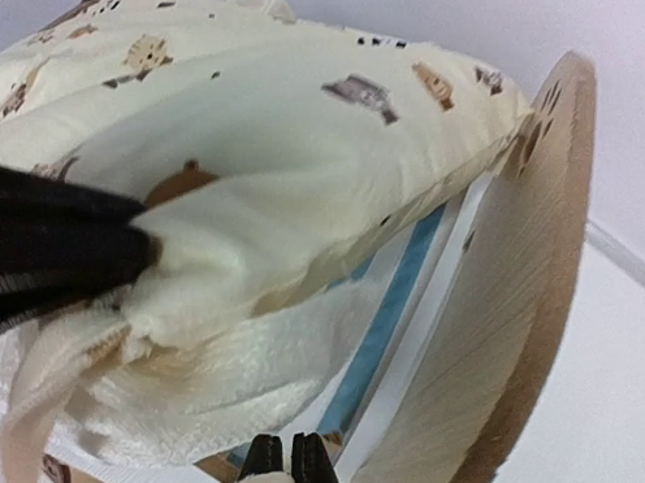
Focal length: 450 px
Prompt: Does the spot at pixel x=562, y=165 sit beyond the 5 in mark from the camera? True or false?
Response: True.

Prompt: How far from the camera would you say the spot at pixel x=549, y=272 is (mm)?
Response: Along the camera's viewing axis, the spot at pixel x=549, y=272 is 140 mm out.

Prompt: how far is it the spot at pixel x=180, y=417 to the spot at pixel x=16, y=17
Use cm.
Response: The vector from the spot at pixel x=180, y=417 to the spot at pixel x=16, y=17 has a length of 68.2 cm.

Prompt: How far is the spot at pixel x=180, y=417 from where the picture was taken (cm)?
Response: The range from the camera to the spot at pixel x=180, y=417 is 8.4 cm.

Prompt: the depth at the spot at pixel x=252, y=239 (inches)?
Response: The camera sees the spot at pixel x=252, y=239 at a depth of 3.6 in.

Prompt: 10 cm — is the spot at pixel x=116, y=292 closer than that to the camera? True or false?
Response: True.

